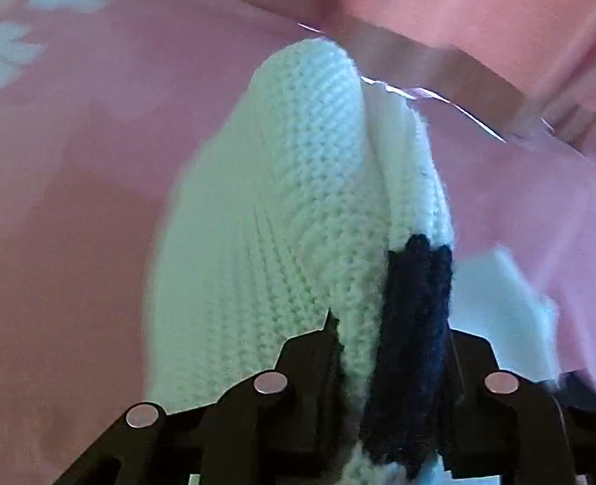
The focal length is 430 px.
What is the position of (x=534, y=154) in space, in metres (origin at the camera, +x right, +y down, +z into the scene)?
(0.305, -0.111, 0.489)

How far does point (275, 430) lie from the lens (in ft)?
0.252

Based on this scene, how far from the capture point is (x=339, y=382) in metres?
0.089

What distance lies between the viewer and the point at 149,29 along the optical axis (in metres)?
0.400

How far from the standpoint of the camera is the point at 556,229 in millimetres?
417

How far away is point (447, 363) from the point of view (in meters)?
0.087

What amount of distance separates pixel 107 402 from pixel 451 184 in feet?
1.174

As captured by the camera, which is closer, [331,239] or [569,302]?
[331,239]

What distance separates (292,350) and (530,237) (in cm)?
38.5

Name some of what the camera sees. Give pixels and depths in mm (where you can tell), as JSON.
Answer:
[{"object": "white knitted garment", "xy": [283, 239], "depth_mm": 116}, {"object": "dark navy band", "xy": [412, 351]}, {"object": "pink tablecloth", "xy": [3, 260]}]

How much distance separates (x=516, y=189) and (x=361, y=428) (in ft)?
1.419

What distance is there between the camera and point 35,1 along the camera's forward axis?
36.5 centimetres

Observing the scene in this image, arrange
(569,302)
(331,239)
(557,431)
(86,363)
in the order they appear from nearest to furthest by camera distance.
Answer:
(557,431) < (331,239) < (86,363) < (569,302)

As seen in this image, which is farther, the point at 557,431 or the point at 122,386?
the point at 122,386

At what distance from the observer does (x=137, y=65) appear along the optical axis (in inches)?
14.52

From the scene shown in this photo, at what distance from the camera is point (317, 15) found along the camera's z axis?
0.469 m

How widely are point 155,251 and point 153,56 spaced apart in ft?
0.702

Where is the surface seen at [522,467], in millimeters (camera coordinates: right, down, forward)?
(32, 36, 54)
